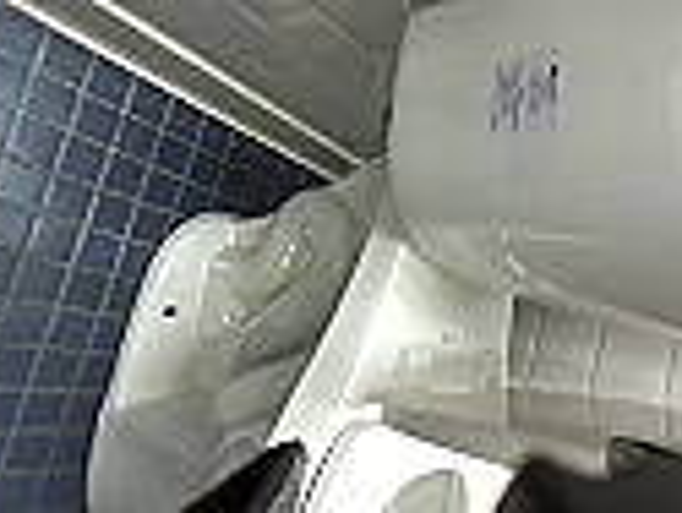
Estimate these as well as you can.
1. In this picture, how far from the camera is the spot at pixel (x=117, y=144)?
~63.0 centimeters
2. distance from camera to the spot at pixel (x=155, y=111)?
~65.7 centimeters
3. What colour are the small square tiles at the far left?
Dark blue
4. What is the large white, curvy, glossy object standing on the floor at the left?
A toilet
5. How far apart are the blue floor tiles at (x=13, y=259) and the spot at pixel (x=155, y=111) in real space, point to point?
~24.6 centimeters
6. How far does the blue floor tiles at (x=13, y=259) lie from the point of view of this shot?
~56.7 centimeters
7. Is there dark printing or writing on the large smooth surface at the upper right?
Yes, there is a small patch of dark markings on it.
